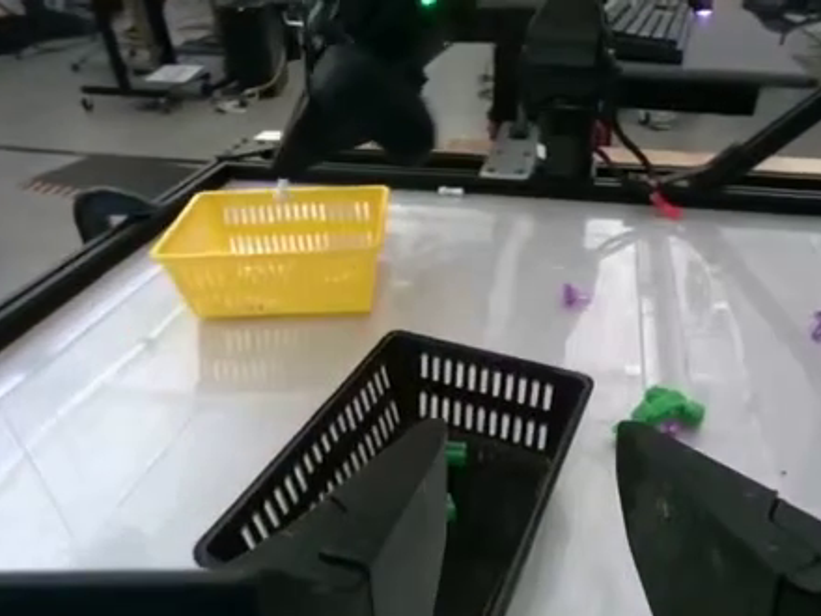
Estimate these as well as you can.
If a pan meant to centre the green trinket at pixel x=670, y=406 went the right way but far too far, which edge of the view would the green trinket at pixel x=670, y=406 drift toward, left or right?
left
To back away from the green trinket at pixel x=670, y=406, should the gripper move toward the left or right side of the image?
left
